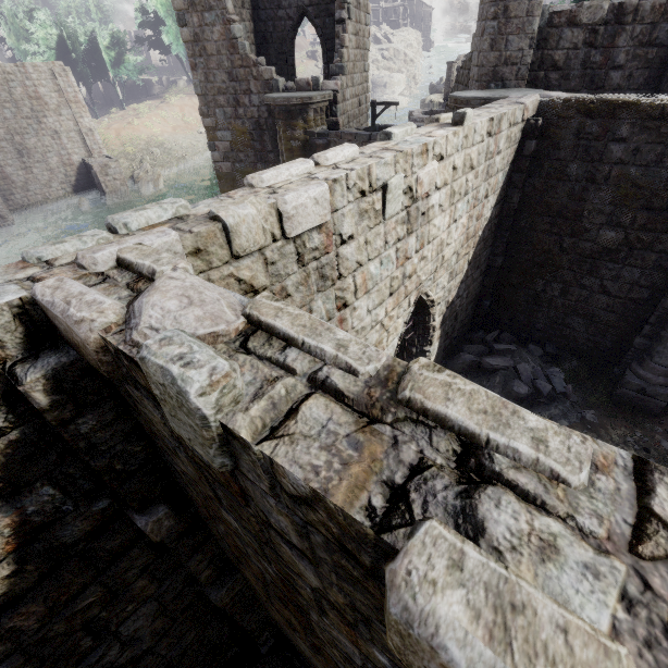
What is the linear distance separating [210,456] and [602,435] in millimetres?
10103

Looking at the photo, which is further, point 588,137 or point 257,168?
point 257,168

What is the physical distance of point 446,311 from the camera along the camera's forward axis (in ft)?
28.0

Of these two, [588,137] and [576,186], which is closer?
[588,137]

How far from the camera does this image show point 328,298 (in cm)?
414

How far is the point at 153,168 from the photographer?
33.8 m

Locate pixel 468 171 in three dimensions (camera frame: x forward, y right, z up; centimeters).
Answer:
(607, 235, 285)

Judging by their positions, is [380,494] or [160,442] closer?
[380,494]

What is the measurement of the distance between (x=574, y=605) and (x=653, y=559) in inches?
9.2

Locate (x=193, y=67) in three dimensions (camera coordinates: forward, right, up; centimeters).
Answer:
(1368, -555, 1048)

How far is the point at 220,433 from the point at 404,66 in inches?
3422

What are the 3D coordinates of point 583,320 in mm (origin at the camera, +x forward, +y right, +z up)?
(9260, 6655, 367)

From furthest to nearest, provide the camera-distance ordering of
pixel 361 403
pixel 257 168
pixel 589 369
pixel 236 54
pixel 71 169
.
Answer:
pixel 71 169 → pixel 257 168 → pixel 236 54 → pixel 589 369 → pixel 361 403

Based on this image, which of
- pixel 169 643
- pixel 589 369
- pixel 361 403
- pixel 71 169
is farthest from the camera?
pixel 71 169

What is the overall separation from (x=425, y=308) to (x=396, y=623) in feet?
23.4

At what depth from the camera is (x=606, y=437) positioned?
8341 mm

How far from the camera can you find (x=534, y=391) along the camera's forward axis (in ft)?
29.9

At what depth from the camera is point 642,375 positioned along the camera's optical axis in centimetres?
843

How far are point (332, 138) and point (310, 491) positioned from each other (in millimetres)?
13709

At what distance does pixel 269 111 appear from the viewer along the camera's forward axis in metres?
13.9

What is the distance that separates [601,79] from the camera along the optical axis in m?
9.83

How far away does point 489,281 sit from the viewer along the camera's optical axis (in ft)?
33.4

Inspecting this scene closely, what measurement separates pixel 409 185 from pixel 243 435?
451 cm
